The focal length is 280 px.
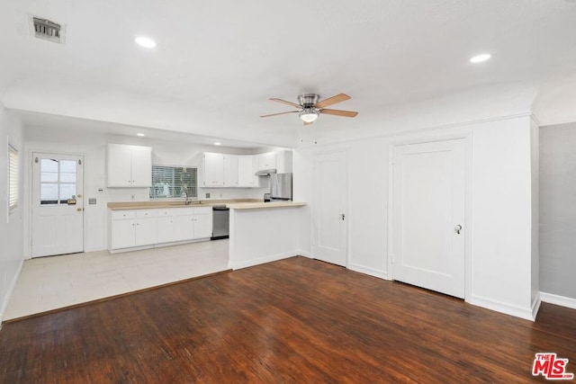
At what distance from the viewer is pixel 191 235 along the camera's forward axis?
21.2 ft

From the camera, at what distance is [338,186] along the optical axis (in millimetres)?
4969

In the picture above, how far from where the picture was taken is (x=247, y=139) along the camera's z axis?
4848 millimetres

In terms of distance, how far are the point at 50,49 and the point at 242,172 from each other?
17.6ft

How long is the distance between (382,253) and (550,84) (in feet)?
9.08

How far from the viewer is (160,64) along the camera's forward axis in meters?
2.56

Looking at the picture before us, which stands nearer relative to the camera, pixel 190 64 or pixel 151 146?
pixel 190 64

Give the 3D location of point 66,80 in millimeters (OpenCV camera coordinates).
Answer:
(-2301, -1158, 2906)

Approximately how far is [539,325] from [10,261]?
239 inches

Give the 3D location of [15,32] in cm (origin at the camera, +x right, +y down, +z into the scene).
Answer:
(-197, -116, 203)

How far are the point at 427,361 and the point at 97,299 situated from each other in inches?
140

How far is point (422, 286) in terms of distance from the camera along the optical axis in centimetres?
387

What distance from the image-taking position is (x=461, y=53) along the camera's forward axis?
2.29 metres

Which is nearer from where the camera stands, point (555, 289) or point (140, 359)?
point (140, 359)

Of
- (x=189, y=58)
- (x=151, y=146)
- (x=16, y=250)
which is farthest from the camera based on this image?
(x=151, y=146)

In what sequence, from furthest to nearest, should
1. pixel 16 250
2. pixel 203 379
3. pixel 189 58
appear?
1. pixel 16 250
2. pixel 189 58
3. pixel 203 379

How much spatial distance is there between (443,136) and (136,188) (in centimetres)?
603

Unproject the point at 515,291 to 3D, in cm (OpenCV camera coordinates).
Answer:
(251, 110, 310)

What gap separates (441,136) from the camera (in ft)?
12.0

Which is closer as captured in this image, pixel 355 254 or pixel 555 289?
pixel 555 289

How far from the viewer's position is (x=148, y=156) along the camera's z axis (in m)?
6.14

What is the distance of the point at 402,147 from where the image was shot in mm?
4074

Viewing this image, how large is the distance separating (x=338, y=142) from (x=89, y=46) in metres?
3.67
